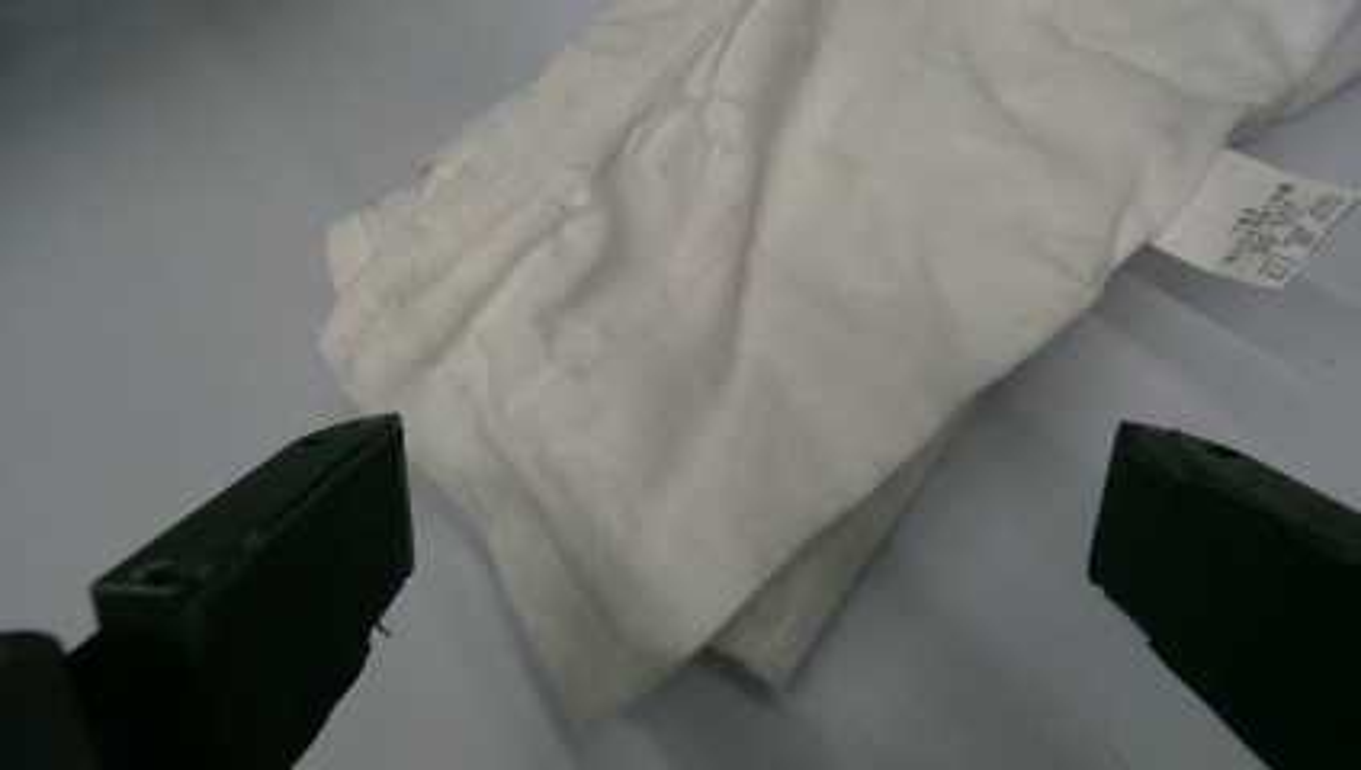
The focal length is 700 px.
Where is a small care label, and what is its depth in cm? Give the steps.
Location: (1259, 219)
Opposite edges: (1235, 278), (1273, 168)
Size in the image = √((1273 - 1235)² + (278 - 168)²) = 116 px
True size ≈ 2.1 cm
Depth = focal length · true size / size in the image = 700 · 2.1 / 116 = 12.7 cm
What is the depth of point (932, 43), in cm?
17.4
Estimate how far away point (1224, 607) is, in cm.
6.9
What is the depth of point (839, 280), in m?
0.14
